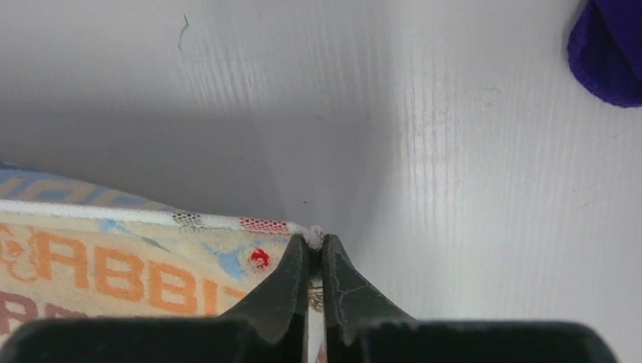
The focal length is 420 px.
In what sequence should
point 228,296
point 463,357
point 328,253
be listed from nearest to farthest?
point 463,357 < point 328,253 < point 228,296

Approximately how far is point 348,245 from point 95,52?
0.586 feet

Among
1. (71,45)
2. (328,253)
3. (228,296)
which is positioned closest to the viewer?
(328,253)

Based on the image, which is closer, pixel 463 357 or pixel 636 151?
pixel 463 357

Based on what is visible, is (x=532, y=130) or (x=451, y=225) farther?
(x=451, y=225)

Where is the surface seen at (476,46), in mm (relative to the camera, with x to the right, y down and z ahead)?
(75, -65, 202)

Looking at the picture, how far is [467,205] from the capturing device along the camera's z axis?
0.760ft

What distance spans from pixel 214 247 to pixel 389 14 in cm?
13.7

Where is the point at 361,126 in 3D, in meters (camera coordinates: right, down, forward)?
(0.022, -0.029, 0.223)

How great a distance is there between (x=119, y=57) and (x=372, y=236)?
0.567 ft

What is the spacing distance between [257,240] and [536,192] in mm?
154

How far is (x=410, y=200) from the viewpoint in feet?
0.770

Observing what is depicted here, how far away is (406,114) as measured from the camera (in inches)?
8.58

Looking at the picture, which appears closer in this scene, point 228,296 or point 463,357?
point 463,357

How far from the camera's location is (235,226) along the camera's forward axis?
17.1 centimetres

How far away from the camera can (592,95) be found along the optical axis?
20.2cm

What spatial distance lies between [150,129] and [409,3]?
0.509ft

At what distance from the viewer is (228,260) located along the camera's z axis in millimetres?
182

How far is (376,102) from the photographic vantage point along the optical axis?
0.218 metres

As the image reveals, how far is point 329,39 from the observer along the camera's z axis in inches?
8.24

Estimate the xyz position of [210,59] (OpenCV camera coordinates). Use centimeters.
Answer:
(-5.8, -6.4, 22.0)

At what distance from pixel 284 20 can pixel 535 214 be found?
0.170 meters

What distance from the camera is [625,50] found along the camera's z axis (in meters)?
0.176
